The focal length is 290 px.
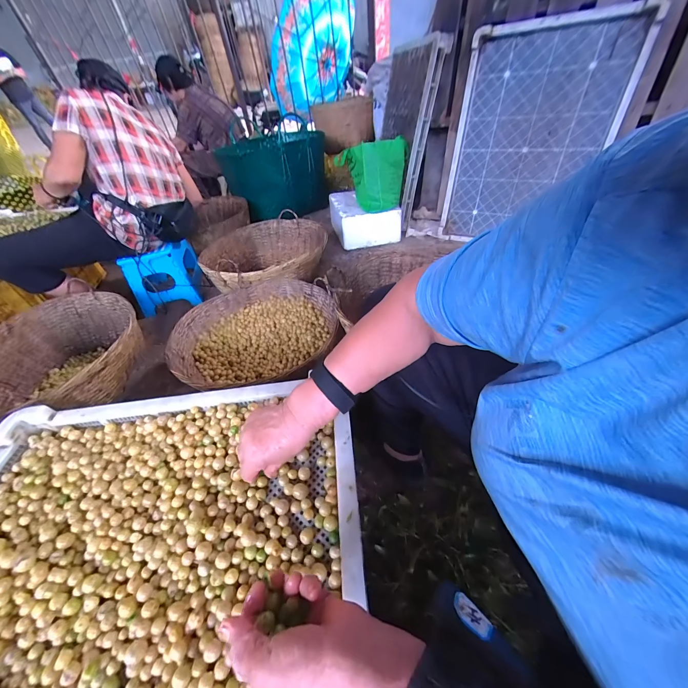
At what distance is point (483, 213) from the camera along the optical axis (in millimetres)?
1367

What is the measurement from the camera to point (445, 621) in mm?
216

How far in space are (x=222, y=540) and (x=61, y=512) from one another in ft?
0.815

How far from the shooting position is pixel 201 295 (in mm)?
1282

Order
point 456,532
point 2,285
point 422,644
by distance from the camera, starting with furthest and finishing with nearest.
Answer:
point 2,285
point 456,532
point 422,644

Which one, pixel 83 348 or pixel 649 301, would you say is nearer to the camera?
pixel 649 301

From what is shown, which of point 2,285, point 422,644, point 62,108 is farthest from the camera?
point 2,285

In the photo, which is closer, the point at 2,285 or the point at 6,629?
the point at 6,629

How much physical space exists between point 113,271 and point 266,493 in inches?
65.46

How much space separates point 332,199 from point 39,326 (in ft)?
4.308

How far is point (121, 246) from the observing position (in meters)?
1.082

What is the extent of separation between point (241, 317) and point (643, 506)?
41.59 inches

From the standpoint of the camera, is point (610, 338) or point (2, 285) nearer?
point (610, 338)

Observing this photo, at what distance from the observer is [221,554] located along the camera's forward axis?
36.2 centimetres

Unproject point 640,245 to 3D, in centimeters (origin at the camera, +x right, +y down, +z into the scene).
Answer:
(15.6, -5.2, 15.5)

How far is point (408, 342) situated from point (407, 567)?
479 mm

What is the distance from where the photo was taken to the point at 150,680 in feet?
1.019

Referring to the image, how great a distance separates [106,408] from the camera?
513 mm

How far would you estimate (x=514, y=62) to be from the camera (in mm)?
1122

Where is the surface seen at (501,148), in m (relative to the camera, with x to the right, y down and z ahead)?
(0.654, -0.810, 1.222)

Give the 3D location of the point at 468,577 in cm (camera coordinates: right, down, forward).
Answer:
(22.1, 41.4, 52.3)

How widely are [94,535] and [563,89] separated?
5.925 ft

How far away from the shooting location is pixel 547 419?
22.7 cm
